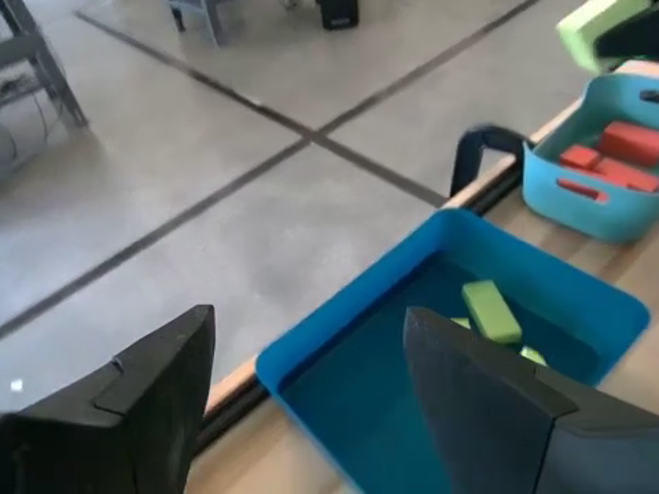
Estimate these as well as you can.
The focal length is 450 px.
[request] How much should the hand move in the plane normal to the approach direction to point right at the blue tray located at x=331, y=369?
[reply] right by 3.9 centimeters / down by 18.7 centimeters
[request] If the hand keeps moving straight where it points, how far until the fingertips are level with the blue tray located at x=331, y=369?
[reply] ~25.2 centimeters
